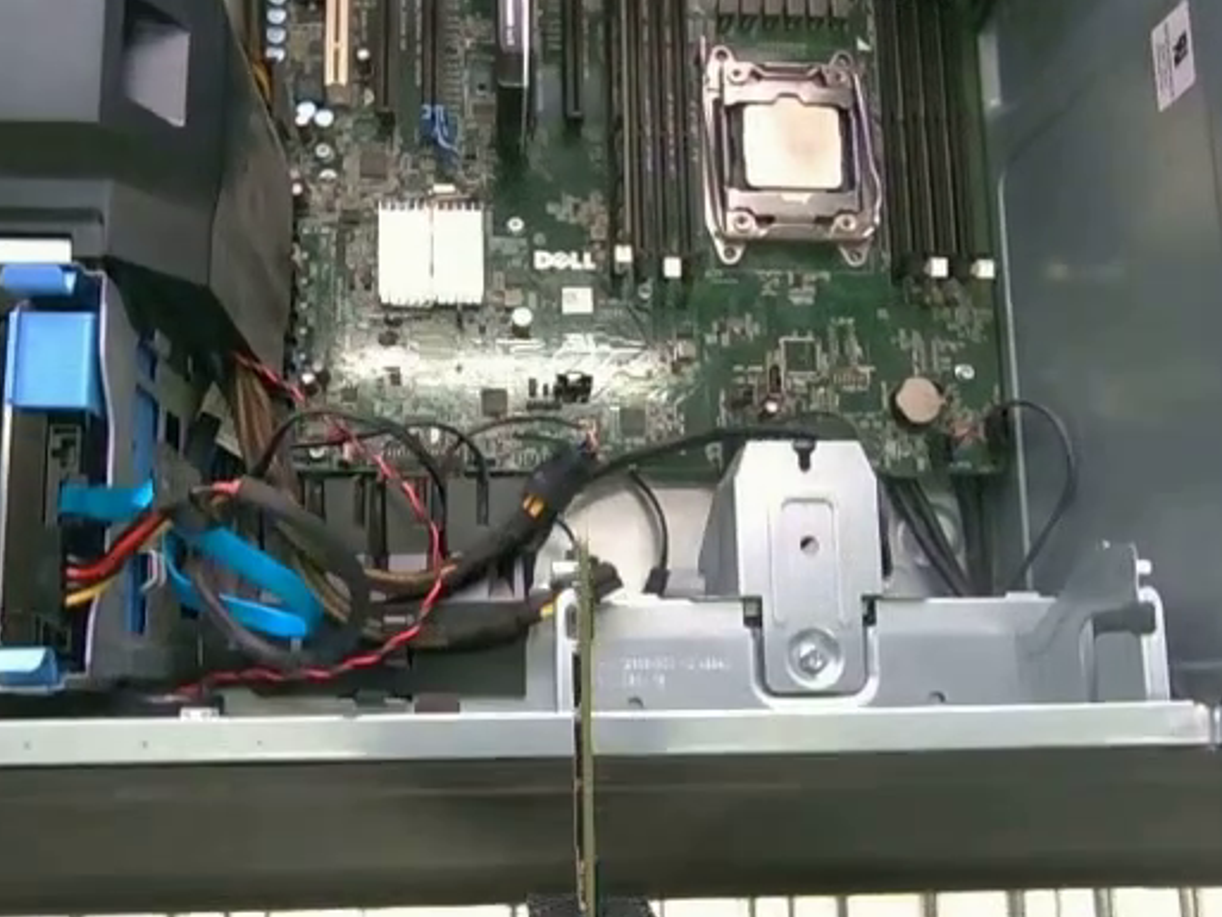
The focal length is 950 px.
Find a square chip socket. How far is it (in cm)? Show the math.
Location: (789, 170)
Edge pixels: (706, 154), (873, 154)
Span in pixels = 873 - 706 = 167 px
Actual span ≈ 7.5 cm
Distance = focal length * actual span / span in pixels = 950 * 7.5 / 167 = 42.7 cm
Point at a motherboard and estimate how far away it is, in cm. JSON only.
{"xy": [641, 222], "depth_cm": 40.8}
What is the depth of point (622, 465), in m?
0.389
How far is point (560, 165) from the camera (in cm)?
41.2
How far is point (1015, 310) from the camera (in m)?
0.403
